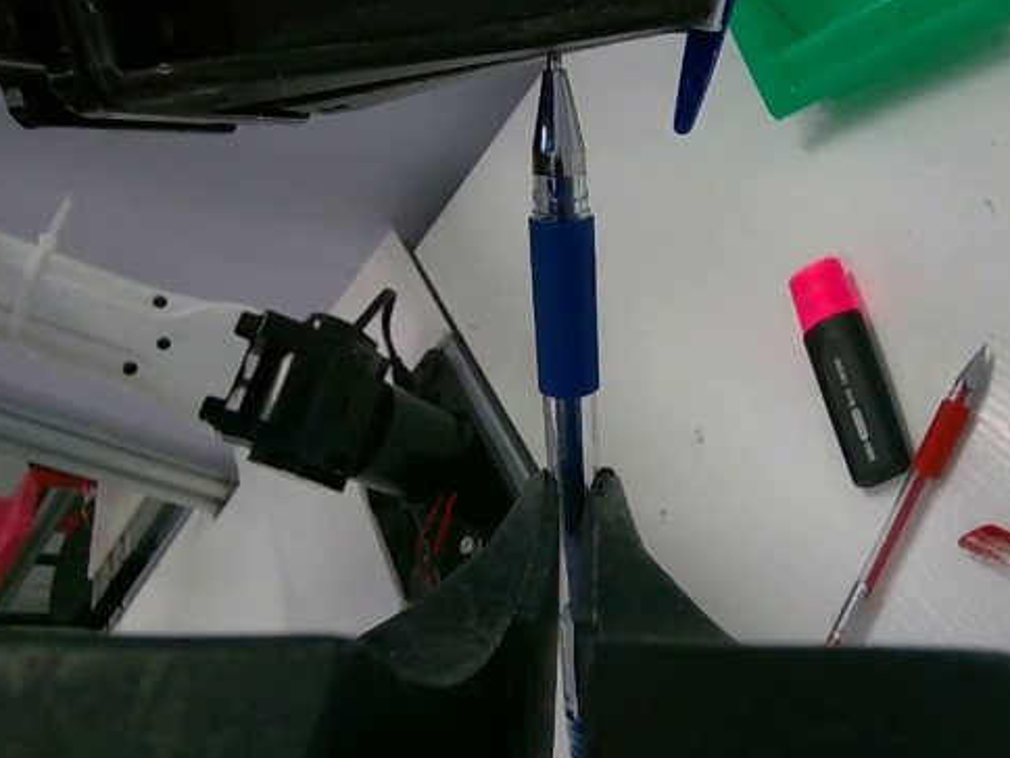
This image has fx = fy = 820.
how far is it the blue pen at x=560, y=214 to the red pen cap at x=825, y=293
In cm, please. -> 25.2
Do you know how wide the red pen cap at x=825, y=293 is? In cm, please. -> 2.5
